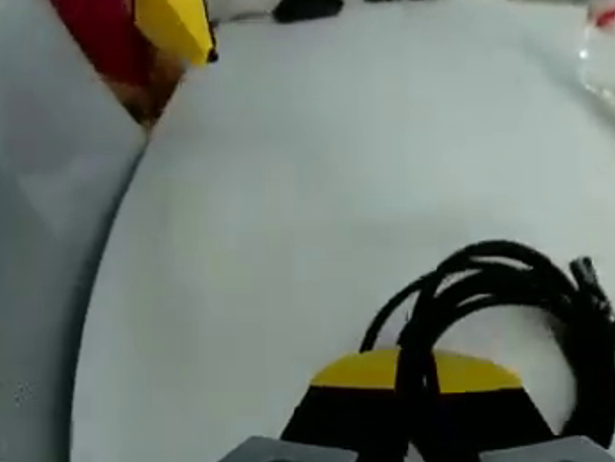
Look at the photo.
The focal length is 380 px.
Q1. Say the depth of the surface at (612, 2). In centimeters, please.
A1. Close to 18.4 centimeters.

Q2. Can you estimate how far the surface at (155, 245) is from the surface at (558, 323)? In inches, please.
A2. Around 8.6 inches.

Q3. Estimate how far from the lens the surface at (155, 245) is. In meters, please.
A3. 0.218 meters from the camera.

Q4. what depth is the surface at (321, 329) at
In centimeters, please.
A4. Looks like 16.4 centimeters.

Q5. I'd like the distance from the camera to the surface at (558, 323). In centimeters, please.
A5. 13.7 centimeters or so.

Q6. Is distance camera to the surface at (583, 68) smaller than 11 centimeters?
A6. no

